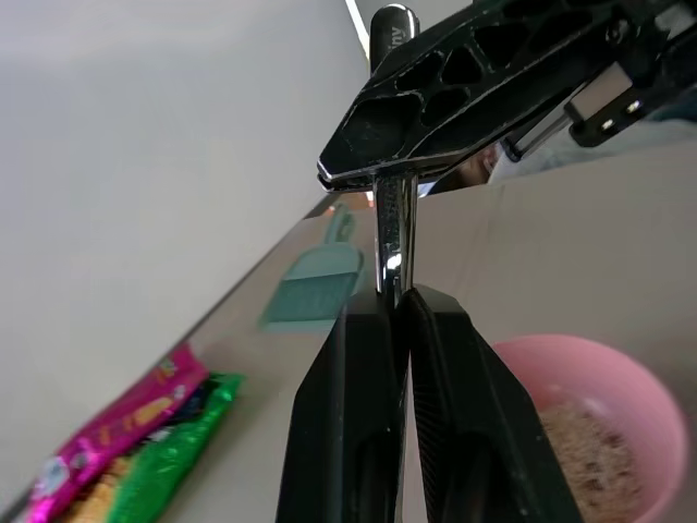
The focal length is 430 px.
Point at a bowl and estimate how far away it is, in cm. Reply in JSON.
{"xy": [560, 369], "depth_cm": 27.2}
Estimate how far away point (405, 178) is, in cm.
9.2
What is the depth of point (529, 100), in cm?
9.0
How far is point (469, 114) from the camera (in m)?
0.088
